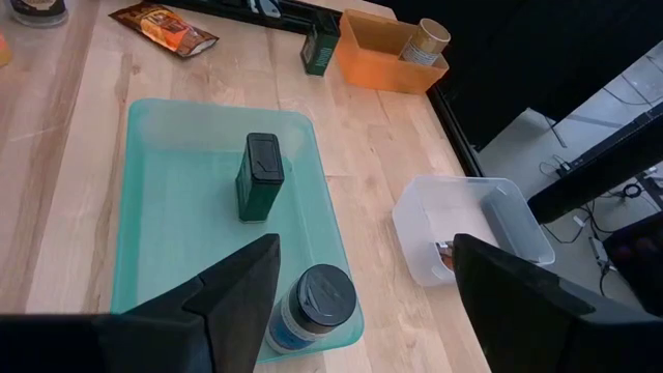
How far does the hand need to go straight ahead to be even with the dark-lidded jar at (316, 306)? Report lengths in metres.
~0.087 metres.
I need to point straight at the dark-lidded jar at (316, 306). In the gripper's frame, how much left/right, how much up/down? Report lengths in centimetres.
Left: 2.2 centimetres and down: 9.8 centimetres.
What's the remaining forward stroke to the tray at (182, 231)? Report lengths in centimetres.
~20.2 centimetres.
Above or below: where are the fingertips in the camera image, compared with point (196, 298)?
Above.
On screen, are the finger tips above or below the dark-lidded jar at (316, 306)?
Above.
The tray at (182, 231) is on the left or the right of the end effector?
Left.
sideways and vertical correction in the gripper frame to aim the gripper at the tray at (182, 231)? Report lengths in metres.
Left: 0.162 metres and down: 0.103 metres.
